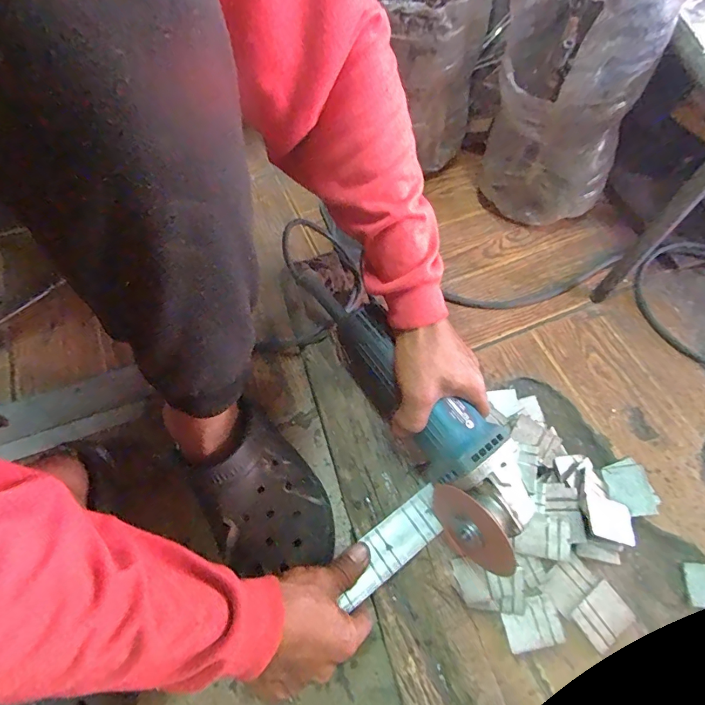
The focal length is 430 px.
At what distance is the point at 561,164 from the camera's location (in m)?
0.542

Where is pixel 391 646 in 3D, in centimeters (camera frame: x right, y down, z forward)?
(3.2, 24.4, 35.2)

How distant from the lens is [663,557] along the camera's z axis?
1.396 feet

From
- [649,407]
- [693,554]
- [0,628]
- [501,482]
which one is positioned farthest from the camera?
[649,407]

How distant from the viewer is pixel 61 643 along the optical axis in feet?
0.661

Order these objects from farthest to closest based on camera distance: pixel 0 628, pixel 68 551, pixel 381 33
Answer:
pixel 381 33, pixel 68 551, pixel 0 628

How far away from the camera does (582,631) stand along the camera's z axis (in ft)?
1.272

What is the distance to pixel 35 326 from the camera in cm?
51.5

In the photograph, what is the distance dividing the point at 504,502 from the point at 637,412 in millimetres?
259

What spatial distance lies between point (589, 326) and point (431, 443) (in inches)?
12.46

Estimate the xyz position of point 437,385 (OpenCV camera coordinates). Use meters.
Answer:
(0.071, 0.027, 0.355)

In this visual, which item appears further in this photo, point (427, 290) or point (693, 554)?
point (693, 554)

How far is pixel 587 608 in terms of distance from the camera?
395 millimetres

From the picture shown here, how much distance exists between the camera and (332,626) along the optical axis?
30.5 cm

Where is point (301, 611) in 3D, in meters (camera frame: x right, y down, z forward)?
(-0.035, 0.179, 0.295)

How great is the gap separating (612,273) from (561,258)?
0.268 ft

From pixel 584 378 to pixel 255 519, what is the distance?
1.339ft

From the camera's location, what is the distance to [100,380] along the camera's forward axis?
50.5 centimetres

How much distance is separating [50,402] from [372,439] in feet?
1.210

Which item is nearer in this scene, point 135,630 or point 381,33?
point 135,630

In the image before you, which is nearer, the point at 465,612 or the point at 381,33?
the point at 381,33

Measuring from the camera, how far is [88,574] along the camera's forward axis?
0.731 ft

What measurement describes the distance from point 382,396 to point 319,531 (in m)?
0.147
